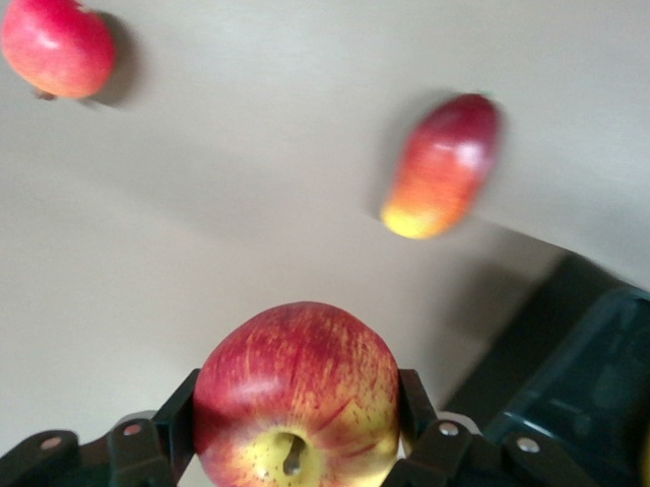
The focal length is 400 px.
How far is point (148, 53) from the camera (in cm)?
35.5
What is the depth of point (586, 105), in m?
0.304
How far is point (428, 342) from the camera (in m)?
0.399
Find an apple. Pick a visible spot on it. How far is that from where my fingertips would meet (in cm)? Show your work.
Where the fingertips would meet: pixel (303, 396), depth ≈ 16.4 cm
Apple: pixel (297, 393), depth ≈ 11.6 cm
Ahead = object depth - fingertip depth = 11.6 - 16.4 = -4.8 cm
Right of the fingertips ≈ 0.1 cm
Down from the fingertips ≈ -1.9 cm
Distance = sqrt(ahead^2 + right^2 + down^2) = sqrt((-4.8)^2 + 0.1^2 + (-1.9)^2) = 5.2 cm
